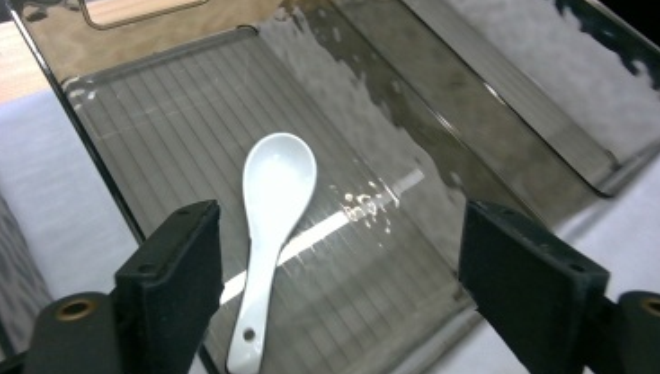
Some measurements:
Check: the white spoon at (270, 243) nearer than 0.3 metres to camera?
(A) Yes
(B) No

(A) Yes

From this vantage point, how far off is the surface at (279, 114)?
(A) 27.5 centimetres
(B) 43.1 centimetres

(A) 27.5 centimetres

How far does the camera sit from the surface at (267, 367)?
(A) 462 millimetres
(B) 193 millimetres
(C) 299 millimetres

(B) 193 millimetres

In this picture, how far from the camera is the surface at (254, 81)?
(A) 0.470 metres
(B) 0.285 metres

(B) 0.285 metres

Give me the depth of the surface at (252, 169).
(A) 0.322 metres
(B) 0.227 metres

(B) 0.227 metres

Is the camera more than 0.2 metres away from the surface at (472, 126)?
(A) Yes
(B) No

(A) Yes

